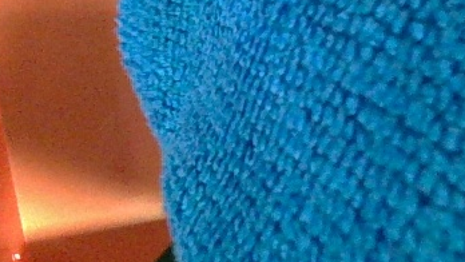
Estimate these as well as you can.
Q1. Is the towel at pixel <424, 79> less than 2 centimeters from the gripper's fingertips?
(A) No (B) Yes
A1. A

